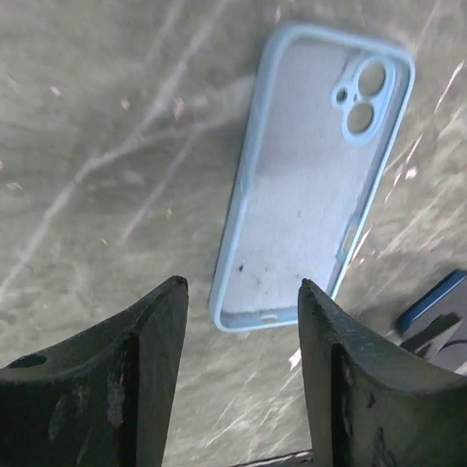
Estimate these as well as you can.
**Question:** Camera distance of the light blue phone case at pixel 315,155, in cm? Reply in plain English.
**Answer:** The distance from the camera to the light blue phone case at pixel 315,155 is 20.3cm.

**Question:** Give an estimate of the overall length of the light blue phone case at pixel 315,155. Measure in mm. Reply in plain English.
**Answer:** The true length of the light blue phone case at pixel 315,155, not its pixel size, is 161mm.

